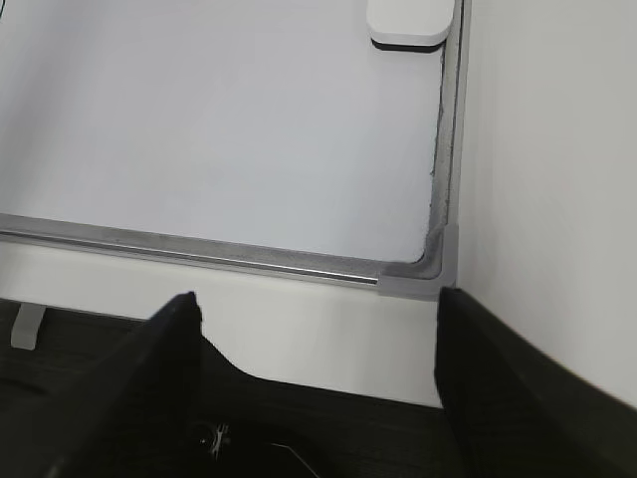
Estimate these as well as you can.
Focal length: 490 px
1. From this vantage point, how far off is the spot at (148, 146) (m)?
0.38 m
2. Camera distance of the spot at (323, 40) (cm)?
39 cm
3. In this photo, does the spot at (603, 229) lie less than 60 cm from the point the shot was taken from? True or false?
True
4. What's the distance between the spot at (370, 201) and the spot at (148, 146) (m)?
0.18 m
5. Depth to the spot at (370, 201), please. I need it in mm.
338 mm
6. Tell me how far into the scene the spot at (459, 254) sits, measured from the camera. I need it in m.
0.32 m
